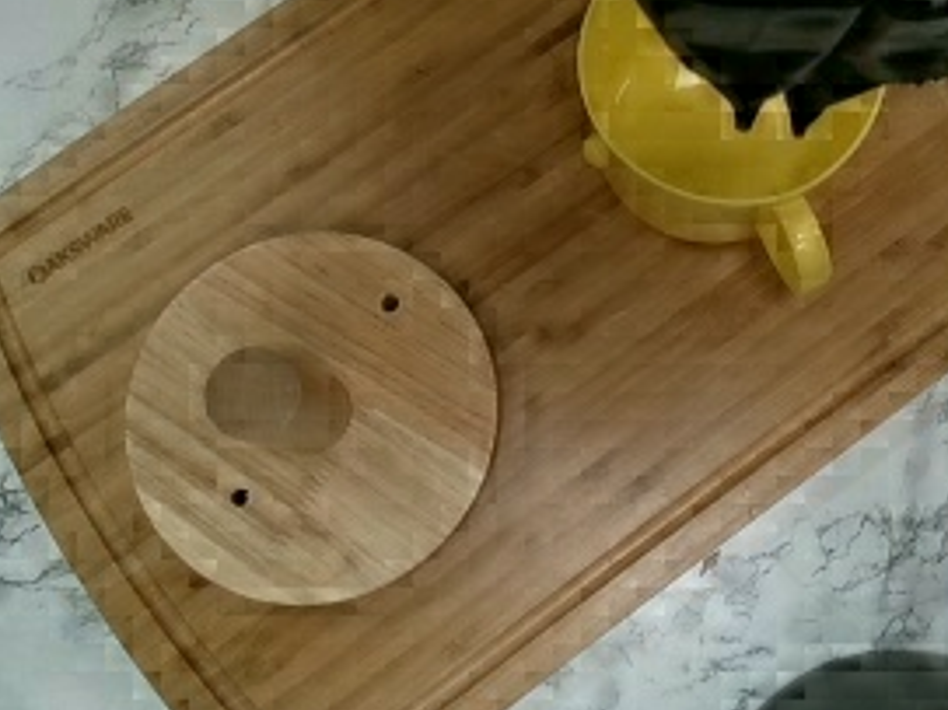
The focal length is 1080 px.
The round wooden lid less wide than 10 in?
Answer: Yes
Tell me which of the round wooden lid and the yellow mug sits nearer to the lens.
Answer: The round wooden lid, I think.
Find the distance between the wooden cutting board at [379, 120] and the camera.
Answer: Roughly 18.2 in from the viewpoint.
